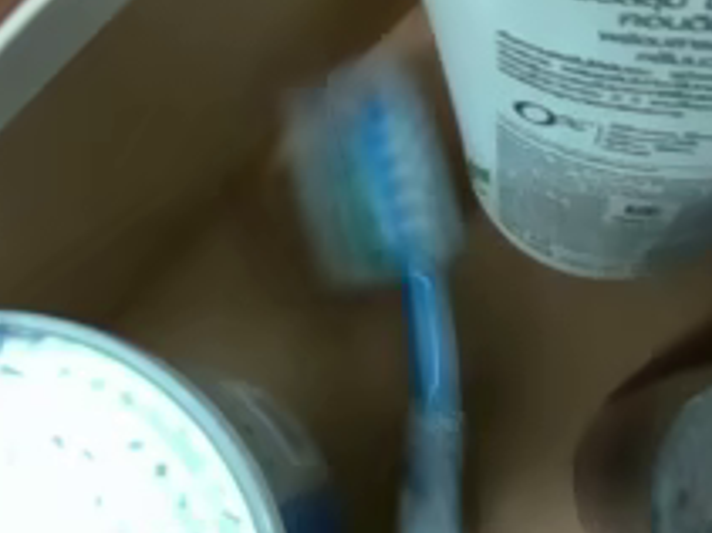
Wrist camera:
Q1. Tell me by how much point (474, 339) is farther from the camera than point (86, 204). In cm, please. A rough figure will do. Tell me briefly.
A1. Looks like 4 cm.

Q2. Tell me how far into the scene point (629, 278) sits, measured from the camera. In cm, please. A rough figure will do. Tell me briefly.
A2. Depth: 21 cm.

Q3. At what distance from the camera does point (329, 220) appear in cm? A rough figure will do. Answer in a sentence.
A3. It's about 23 cm away.

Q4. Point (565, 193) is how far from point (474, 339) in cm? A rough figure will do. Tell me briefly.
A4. Close to 8 cm.

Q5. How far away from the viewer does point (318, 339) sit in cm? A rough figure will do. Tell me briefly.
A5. Around 23 cm.

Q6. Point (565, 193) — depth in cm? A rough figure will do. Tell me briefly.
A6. 14 cm.

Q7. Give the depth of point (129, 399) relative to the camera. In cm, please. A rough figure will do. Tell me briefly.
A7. Close to 15 cm.

